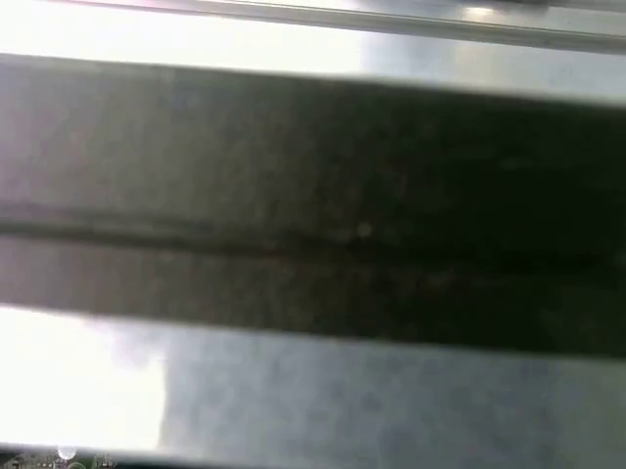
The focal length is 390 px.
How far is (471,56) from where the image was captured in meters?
0.196

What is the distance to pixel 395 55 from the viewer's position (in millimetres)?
196

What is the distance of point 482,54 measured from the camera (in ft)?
0.645

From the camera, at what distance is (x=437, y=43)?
19.7 cm

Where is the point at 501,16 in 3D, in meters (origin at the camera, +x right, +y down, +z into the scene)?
(0.098, -0.115, 0.198)

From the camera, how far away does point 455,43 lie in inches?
7.75

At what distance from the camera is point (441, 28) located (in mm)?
197

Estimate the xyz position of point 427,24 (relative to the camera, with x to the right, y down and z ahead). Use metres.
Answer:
(0.060, -0.110, 0.197)

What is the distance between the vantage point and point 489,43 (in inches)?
7.76

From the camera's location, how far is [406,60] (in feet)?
0.642

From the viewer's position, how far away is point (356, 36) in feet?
0.648
